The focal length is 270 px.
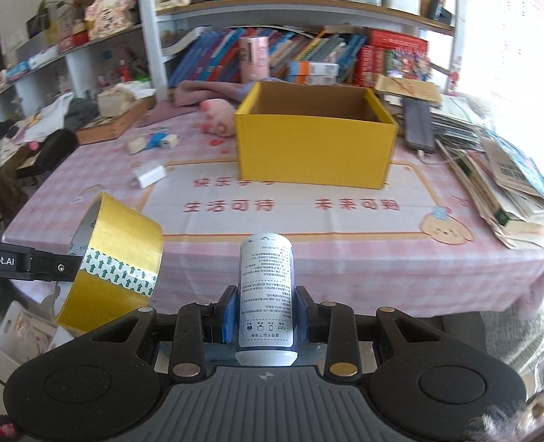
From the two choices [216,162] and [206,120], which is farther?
[206,120]

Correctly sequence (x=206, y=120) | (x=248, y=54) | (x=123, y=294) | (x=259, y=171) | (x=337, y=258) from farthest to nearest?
(x=248, y=54) → (x=206, y=120) → (x=259, y=171) → (x=337, y=258) → (x=123, y=294)

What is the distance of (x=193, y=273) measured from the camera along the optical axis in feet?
1.15

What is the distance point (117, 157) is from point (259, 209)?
39.7 cm

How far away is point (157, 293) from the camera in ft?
1.31

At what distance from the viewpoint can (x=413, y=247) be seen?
0.33 meters

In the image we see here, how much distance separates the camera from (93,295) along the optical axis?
10.5cm

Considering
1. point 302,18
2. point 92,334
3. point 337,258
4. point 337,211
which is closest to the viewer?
point 92,334

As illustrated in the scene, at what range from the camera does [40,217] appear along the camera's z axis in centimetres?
39.3

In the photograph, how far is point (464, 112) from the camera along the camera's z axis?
548mm

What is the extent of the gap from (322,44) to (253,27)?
0.725 ft

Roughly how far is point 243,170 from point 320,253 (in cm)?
19.2

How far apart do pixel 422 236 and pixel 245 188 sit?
28.4 cm

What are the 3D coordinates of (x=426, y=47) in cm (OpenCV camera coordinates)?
(53.3, -59.9, 65.8)

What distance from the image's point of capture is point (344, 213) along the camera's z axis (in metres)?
0.38

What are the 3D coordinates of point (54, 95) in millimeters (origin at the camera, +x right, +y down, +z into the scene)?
(-1054, -633, 874)

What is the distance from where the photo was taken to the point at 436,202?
15.88 inches

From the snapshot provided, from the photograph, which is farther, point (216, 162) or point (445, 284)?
point (216, 162)

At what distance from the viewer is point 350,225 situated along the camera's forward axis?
364 millimetres

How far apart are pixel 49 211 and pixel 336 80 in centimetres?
87.6

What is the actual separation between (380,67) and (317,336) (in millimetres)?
961

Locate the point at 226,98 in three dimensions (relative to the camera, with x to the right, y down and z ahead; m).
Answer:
(-0.125, -0.344, 0.690)

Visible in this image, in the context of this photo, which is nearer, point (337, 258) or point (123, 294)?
point (123, 294)
